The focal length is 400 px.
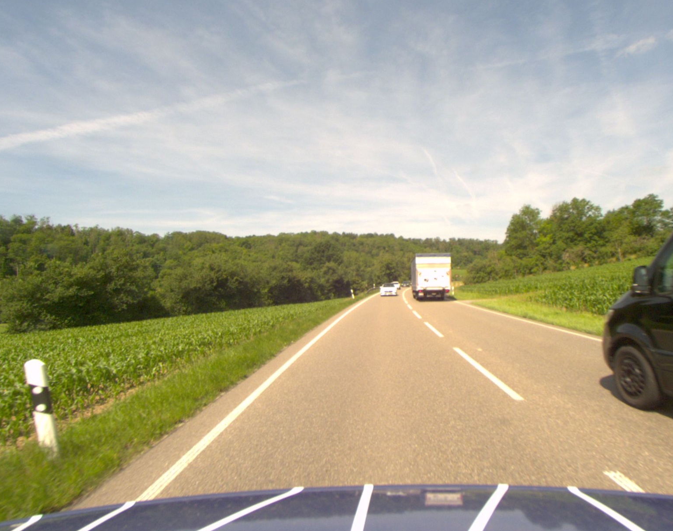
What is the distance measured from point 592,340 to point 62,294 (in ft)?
178

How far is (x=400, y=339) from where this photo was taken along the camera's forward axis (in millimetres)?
11303

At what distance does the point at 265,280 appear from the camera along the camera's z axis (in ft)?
257

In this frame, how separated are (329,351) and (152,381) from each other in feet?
13.4

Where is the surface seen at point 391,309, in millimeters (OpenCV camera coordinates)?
(3486, 2647, 23740)

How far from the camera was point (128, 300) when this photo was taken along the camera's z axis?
175 feet

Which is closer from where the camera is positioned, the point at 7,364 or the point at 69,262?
the point at 7,364

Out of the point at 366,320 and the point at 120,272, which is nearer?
the point at 366,320

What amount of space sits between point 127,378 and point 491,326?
1114cm

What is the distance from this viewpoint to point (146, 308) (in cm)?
5850

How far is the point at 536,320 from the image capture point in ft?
45.6

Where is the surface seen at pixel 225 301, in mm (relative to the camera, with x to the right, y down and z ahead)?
(-18310, 6188, 69236)

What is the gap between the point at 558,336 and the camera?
10.5 metres

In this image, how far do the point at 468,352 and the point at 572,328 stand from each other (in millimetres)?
4701

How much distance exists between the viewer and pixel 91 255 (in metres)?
53.9

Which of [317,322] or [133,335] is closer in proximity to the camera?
[317,322]

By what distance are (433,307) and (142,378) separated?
17.0 meters

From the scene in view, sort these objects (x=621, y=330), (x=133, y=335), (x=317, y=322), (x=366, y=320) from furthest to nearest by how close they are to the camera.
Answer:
(x=133, y=335)
(x=366, y=320)
(x=317, y=322)
(x=621, y=330)

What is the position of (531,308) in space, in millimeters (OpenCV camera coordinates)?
(10242, 2210, 19776)

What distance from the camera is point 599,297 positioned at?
658 inches

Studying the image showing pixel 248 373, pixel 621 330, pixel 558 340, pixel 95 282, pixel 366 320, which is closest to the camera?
pixel 248 373

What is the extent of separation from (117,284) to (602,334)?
5586cm

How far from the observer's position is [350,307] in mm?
26931
